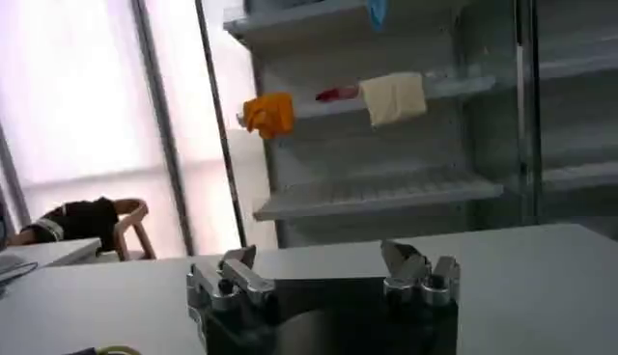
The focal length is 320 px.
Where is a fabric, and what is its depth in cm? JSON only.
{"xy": [393, 93], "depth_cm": 108.4}
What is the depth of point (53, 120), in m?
2.045
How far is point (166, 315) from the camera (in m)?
0.475
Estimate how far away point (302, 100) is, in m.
1.537
